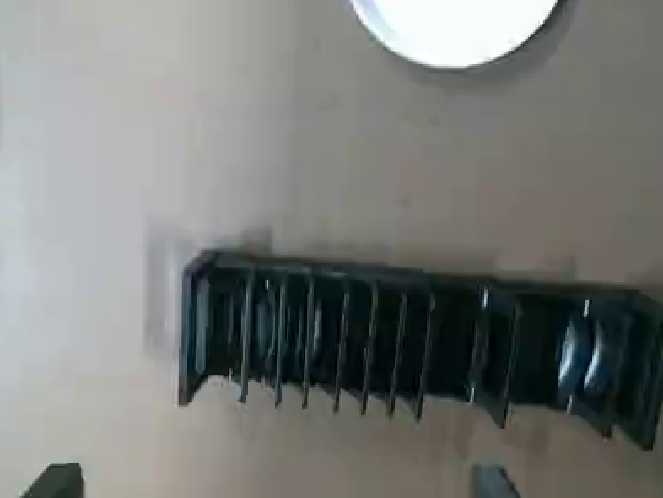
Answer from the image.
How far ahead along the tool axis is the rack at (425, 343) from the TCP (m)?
0.40m.
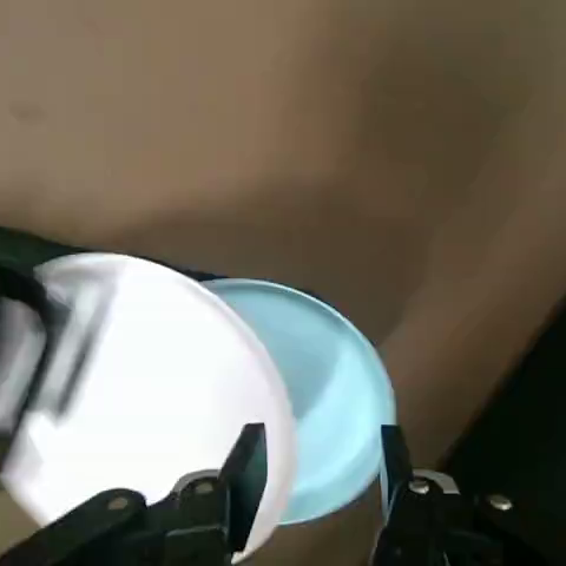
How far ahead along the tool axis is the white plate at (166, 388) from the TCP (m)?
0.07m.
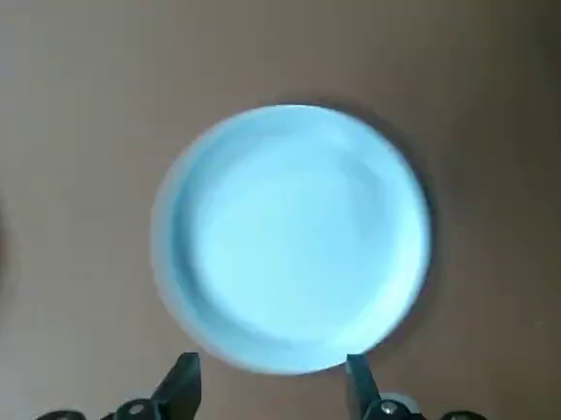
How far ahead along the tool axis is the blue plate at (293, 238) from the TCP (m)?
0.12m.
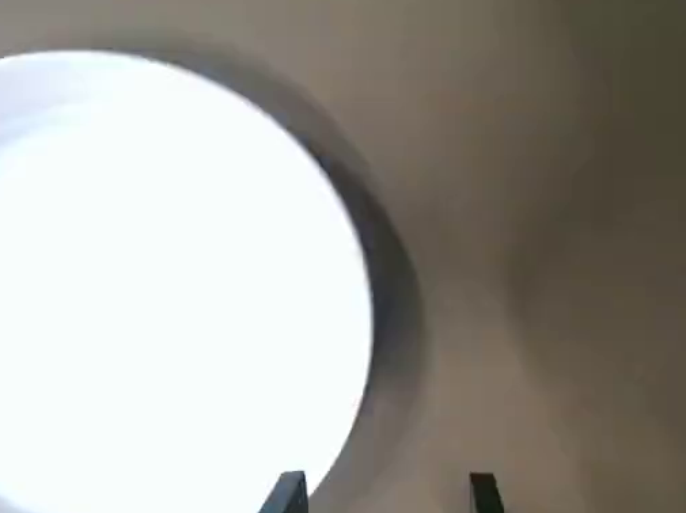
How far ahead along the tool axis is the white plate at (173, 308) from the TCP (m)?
0.05m.
